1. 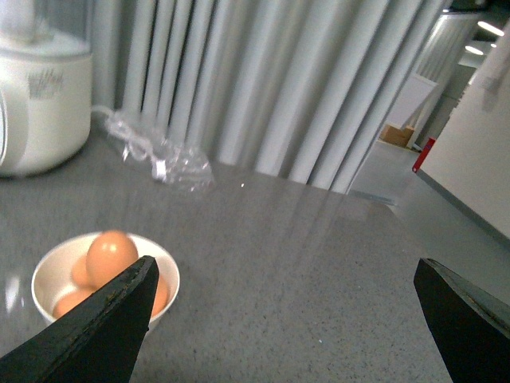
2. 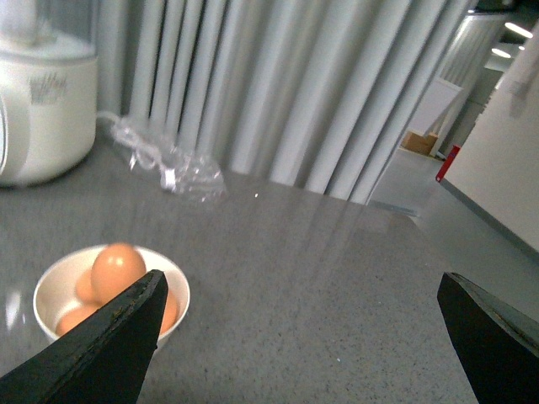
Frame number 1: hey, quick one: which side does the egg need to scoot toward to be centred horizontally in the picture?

right

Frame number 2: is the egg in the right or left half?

left

